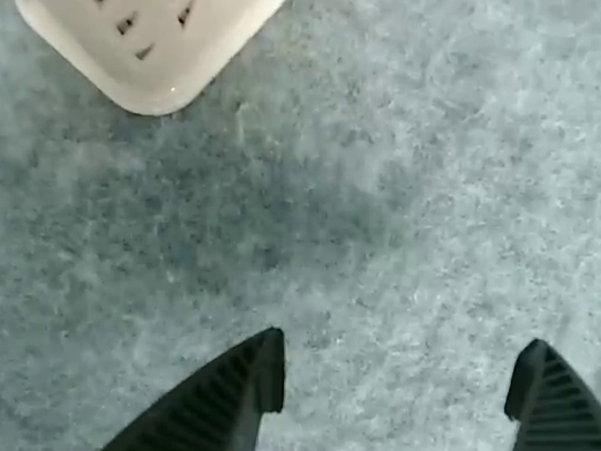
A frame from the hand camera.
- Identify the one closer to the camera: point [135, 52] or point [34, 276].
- point [135, 52]
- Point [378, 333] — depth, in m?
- 0.166 metres
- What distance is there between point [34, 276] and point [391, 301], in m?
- 0.114 metres
